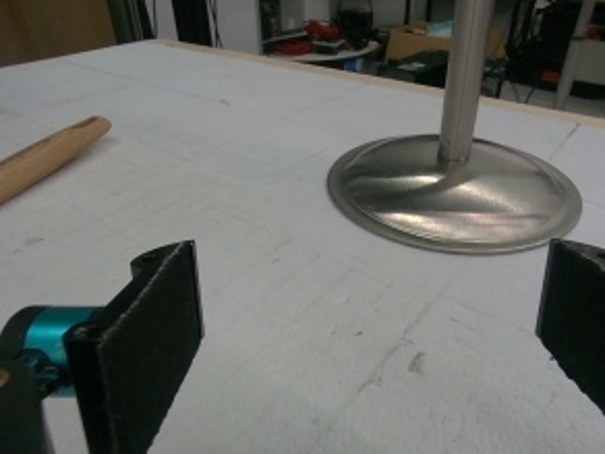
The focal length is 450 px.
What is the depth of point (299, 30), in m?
2.945
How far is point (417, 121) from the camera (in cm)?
36.7
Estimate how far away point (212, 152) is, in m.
0.321
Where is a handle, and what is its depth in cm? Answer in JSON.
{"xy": [5, 181], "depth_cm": 26.0}
